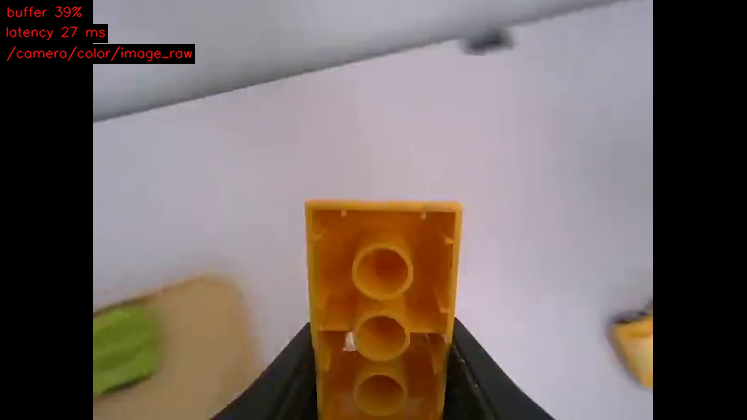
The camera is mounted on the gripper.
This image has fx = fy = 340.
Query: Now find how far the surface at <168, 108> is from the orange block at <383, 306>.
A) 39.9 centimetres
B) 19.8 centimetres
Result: A)
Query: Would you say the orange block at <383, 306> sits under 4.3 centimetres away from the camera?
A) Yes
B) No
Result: B)
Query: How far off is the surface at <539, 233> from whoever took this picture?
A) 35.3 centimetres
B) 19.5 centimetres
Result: A)
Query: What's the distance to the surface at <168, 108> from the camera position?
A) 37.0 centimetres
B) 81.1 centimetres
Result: A)
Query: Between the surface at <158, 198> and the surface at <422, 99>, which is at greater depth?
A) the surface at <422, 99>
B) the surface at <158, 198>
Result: A)
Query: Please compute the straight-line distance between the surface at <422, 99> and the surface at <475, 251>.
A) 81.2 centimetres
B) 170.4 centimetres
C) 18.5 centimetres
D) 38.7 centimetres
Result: C)
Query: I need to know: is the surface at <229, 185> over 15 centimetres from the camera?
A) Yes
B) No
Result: A)
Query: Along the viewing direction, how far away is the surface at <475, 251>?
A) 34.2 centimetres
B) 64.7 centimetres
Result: A)
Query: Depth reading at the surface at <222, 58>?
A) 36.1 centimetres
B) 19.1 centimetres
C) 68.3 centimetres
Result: A)
